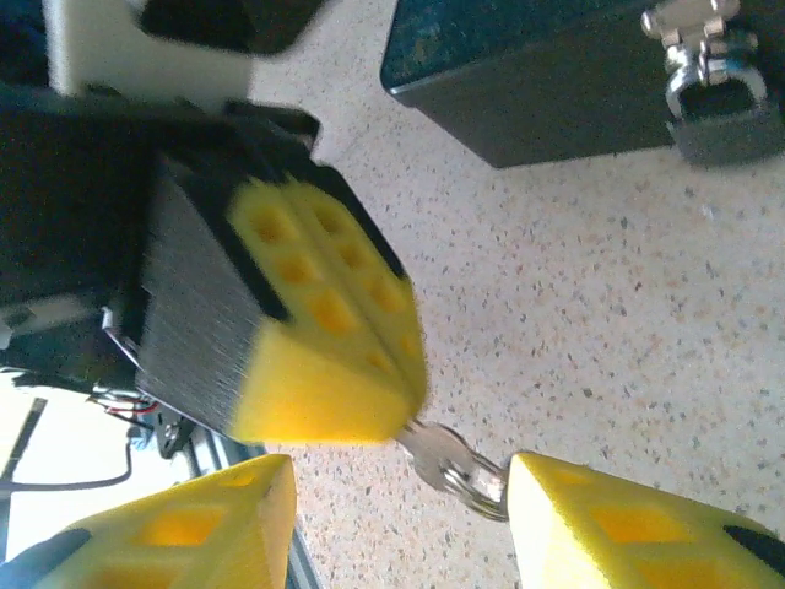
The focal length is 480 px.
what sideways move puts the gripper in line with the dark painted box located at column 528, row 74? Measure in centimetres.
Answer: Right 4.7 cm.
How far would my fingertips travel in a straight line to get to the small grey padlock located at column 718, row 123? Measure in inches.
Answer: Around 6.1 in.
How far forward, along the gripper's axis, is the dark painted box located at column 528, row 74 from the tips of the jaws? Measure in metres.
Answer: Around 0.124 m.
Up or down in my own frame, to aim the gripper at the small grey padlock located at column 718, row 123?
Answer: Up.
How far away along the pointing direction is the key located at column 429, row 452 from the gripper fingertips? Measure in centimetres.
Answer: Around 1.8 cm.
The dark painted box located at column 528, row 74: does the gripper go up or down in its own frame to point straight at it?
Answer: Up.
